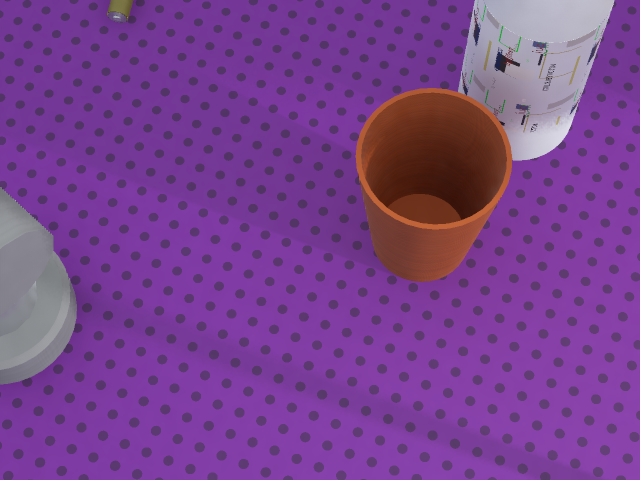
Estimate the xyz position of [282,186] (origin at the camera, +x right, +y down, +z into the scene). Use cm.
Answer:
(-2.4, -3.4, 95.4)

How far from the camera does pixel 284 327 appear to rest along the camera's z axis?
0.918 metres

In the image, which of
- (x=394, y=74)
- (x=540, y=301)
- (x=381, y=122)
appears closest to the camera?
(x=381, y=122)

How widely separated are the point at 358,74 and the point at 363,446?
250 mm

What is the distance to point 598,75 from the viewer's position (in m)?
0.985

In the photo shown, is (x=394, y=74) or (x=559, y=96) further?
(x=394, y=74)

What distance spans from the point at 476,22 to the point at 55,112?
0.942 ft

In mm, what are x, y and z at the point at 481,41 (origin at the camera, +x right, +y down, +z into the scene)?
(93, -114, 863)

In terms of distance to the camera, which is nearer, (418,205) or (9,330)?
(9,330)

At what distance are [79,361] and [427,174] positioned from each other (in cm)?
24.1

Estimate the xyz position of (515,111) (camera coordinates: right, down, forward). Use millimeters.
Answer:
(117, -77, 901)

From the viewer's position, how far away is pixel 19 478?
34.71 inches

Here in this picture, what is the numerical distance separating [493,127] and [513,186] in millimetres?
115

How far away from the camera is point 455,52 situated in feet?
3.253

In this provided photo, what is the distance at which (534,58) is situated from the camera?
2.756 ft

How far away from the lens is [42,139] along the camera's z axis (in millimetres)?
966

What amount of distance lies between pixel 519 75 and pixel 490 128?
0.124 feet

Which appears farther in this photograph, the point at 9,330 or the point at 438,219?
the point at 438,219

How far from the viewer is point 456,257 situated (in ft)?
2.932

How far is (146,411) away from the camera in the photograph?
2.944 ft

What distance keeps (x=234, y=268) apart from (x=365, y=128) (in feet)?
0.474

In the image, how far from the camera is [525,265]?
934 mm

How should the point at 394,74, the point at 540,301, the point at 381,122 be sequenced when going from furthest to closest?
the point at 394,74 → the point at 540,301 → the point at 381,122
